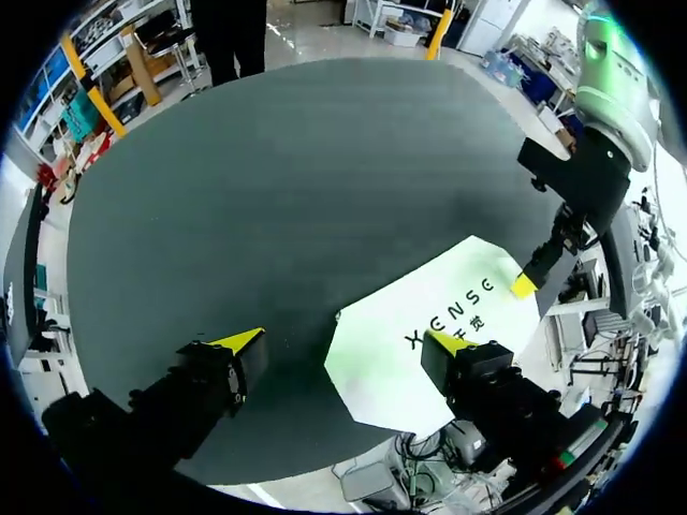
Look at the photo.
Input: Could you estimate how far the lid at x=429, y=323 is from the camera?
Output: 9.1 inches
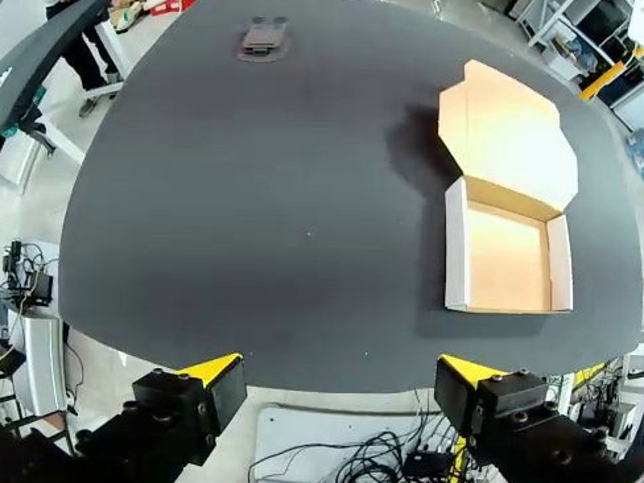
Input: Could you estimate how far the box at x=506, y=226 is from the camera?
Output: 12.2 inches
